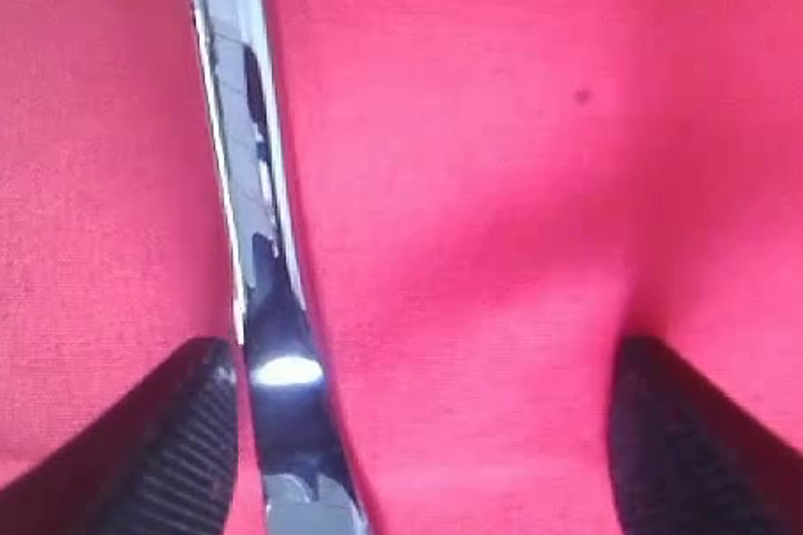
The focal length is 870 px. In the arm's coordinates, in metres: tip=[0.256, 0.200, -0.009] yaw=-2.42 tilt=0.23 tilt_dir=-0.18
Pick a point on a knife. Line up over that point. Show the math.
Knife: pixel (256, 212)
Spot straight below the gripper: (434, 396)
Gap right in the picture ≈ -0.025 m
Gap up in the picture ≈ 0.026 m
Picture right, in the arm's axes = (cos(yaw), sin(yaw)) = (cos(-2.42), sin(-2.42)) = (-0.751, -0.661)
Picture up, in the arm's axes = (-sin(yaw), cos(yaw)) = (0.661, -0.751)
Move = gap right * picture right + gap up * picture up = -0.025 * (-0.751, -0.661) + 0.026 * (0.661, -0.751) = (0.036, -0.003) m
Goal = tip + move = (0.256, 0.200) + (0.036, -0.003) = (0.292, 0.197) m
Length of the move = sqrt(0.036^2 + (-0.003)^2) = 0.036 m
Lined up to begin with (within 0.02 m)? 0.036 >= 0.02, so no
